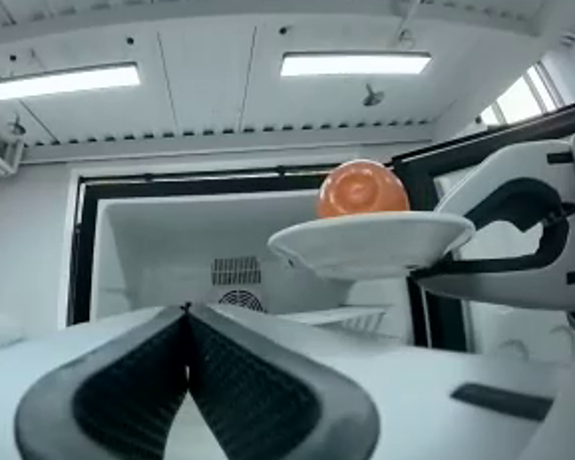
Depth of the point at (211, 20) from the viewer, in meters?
~1.507 meters
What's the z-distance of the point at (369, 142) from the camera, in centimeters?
~380.0 centimeters
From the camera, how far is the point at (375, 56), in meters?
~1.952 meters
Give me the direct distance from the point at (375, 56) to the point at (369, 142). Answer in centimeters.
~188.9 centimeters
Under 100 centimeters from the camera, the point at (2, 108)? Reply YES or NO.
NO
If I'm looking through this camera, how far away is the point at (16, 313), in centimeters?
~242.0 centimeters
